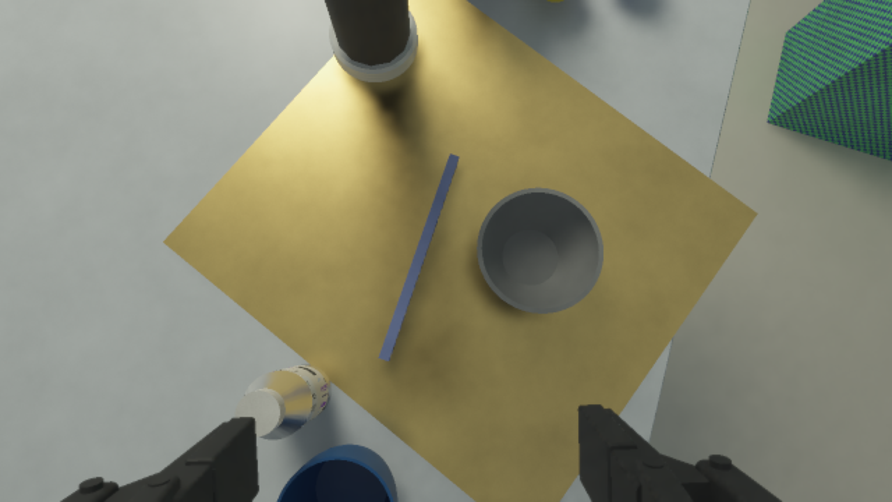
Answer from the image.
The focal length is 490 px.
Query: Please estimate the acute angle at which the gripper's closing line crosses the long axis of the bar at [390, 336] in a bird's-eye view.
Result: Around 70°
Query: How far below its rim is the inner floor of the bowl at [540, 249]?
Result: Around 4.5 centimetres
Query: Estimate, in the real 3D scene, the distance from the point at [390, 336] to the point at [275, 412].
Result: Around 14.0 centimetres
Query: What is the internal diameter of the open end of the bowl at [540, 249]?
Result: Around 10.5 centimetres
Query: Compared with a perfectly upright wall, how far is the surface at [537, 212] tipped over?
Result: Around 33°
